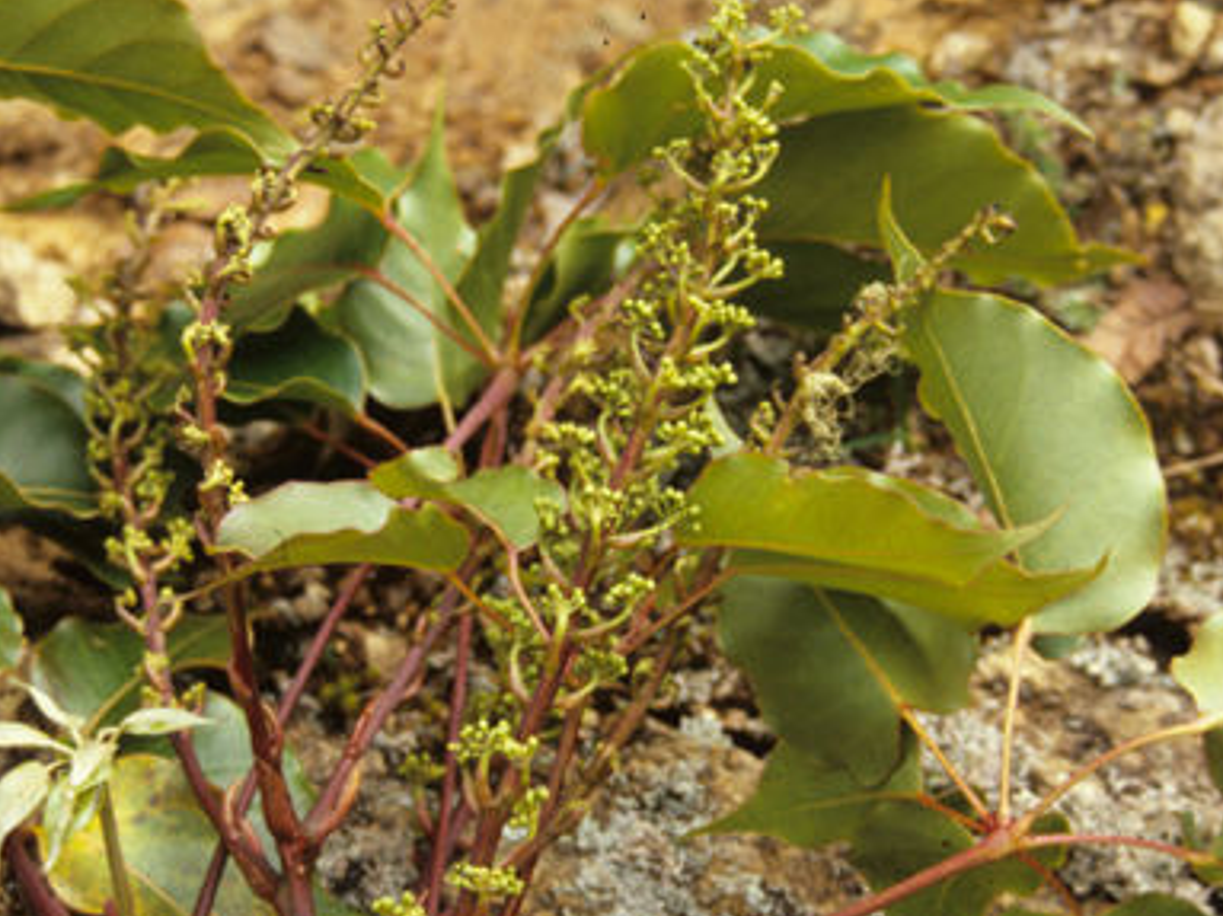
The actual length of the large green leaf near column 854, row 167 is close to 4.6 inches.
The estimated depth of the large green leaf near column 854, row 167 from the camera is 25.9 inches.
